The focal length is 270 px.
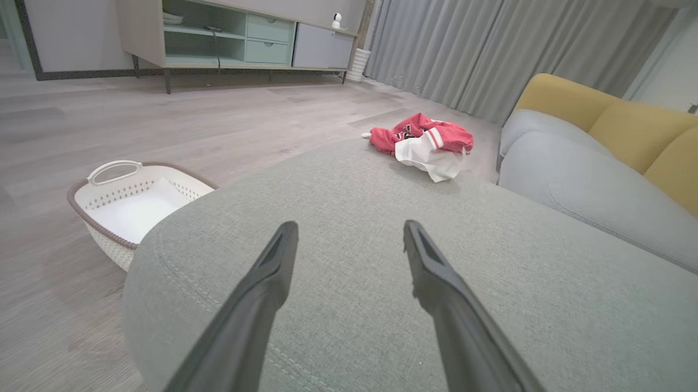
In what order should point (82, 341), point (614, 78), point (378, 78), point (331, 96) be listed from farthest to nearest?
point (378, 78) > point (614, 78) > point (331, 96) > point (82, 341)

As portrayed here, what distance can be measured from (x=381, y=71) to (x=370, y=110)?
6.326ft

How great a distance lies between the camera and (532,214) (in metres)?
0.398

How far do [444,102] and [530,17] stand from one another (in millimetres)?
1226

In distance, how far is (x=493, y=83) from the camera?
3196 mm

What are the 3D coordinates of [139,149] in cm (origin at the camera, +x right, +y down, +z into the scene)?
(-78.2, -21.8, 97.0)

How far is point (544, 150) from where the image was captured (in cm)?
103.2

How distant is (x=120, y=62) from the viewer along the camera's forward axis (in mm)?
1487

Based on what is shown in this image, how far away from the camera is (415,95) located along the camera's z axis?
3657 mm

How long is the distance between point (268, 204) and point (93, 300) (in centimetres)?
50.8

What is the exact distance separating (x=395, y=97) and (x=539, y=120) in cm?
167.4

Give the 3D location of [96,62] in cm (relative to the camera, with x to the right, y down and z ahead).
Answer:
(-140.1, -81.1, 139.1)

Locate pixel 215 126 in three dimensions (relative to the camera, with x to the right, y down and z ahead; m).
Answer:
(-0.655, -0.403, 1.289)

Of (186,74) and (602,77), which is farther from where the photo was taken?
(602,77)

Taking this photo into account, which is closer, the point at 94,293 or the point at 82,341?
the point at 82,341

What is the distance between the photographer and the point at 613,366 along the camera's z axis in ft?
0.673

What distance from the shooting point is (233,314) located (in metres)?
0.064

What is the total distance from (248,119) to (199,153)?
1.575ft

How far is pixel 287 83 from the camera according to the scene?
2.342 metres

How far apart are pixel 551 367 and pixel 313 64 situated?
2630 millimetres

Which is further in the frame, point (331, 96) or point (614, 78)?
point (614, 78)

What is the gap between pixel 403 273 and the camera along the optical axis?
0.246 meters

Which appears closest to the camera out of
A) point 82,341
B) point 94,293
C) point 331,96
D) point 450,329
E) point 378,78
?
point 450,329
